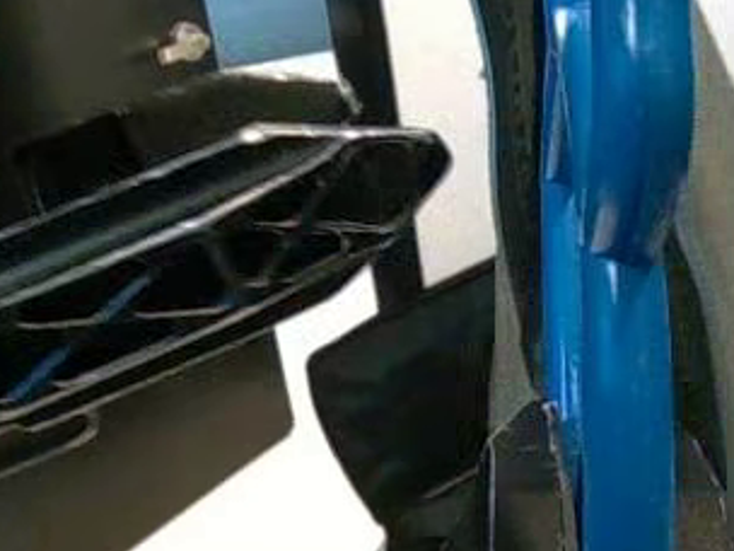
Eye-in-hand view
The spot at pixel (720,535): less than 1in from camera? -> No.
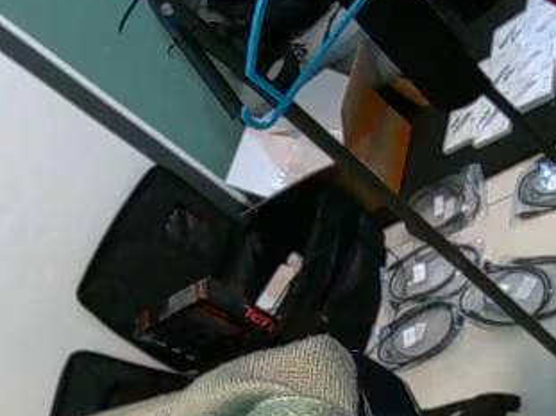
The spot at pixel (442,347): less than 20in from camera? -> No.
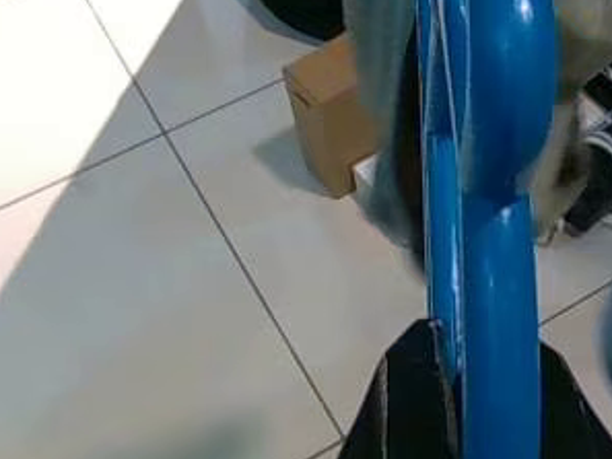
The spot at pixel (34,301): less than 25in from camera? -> No.
